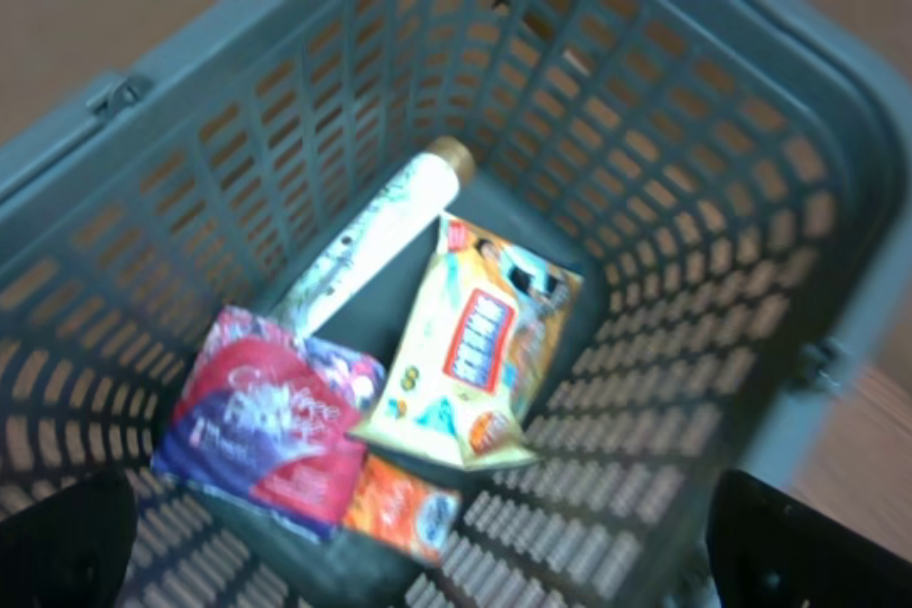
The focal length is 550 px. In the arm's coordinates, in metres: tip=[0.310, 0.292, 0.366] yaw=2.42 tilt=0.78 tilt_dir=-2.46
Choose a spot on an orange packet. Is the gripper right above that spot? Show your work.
Orange packet: at (404, 509)
Going straight down, the gripper lands at: (337, 483)
Gap right in the image ≈ 0.048 m
Gap up in the image ≈ -0.017 m
Image right, in the arm's axes = (cos(yaw), sin(yaw)) = (cos(2.42), sin(2.42)) = (-0.751, 0.661)
Image up, in the arm's axes = (-sin(yaw), cos(yaw)) = (-0.661, -0.751)
Move = gap right × image right + gap up × image up = 0.048 × (-0.751, 0.661) + (-0.017) × (-0.661, -0.751) = (-0.025, 0.044) m
Target = tip + move = (0.310, 0.292) + (-0.025, 0.044) = (0.285, 0.336) m
Distance to move = √((-0.025)² + 0.044²) = 0.051 m
Lined up (within 0.02 m)? 0.051 ≥ 0.02, so no
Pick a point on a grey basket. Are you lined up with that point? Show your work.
Grey basket: at (701, 142)
Going straight down, the gripper lands at: (337, 483)
Gap right in the image ≈ 0.211 m
Gap up in the image ≈ 0.205 m
Image right, in the arm's axes = (cos(yaw), sin(yaw)) = (cos(2.42), sin(2.42)) = (-0.751, 0.661)
Image up, in the arm's axes = (-sin(yaw), cos(yaw)) = (-0.661, -0.751)
Move = gap right × image right + gap up × image up = 0.211 × (-0.751, 0.661) + 0.205 × (-0.661, -0.751) = (-0.294, -0.014) m
Target = tip + move = (0.310, 0.292) + (-0.294, -0.014) = (0.016, 0.278) m
Distance to move = √((-0.294)² + (-0.014)²) = 0.294 m
Lined up (within 0.02 m)? 0.294 ≥ 0.02, so no
